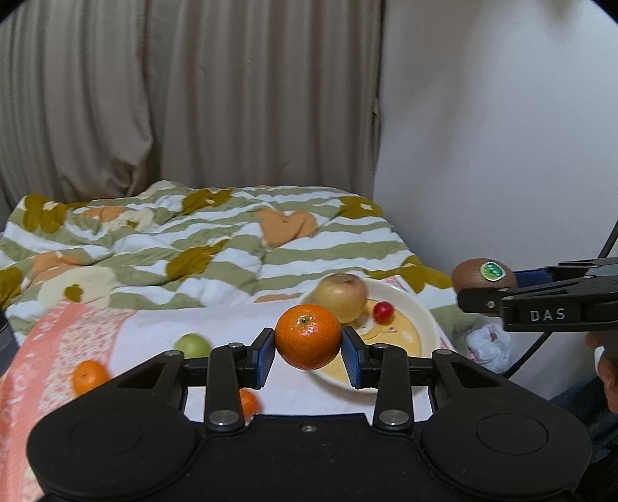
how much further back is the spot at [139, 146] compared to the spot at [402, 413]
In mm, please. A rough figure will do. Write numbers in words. nine hundred eighty-one millimetres
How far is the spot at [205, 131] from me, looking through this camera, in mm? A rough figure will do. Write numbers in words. one thousand two hundred thirty-four millimetres
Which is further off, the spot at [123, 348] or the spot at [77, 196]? the spot at [77, 196]
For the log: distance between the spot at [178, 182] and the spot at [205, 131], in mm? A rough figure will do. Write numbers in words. two hundred ninety-six millimetres
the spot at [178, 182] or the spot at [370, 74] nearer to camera the spot at [370, 74]
